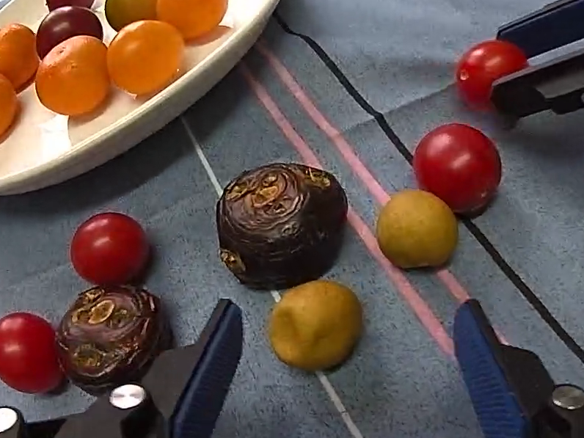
How broad is the yellow-green round fruit seen at 314,326? -> 1.1 inches
How broad is the red tomato seen at 456,161? -> 1.2 inches
I want to know how far the yellow-green round fruit seen at 314,326 is from the camera. -> 4.8 inches
For the white oval plate seen at 45,147 and the red tomato seen at 456,161, which is farther from the camera? -> the white oval plate
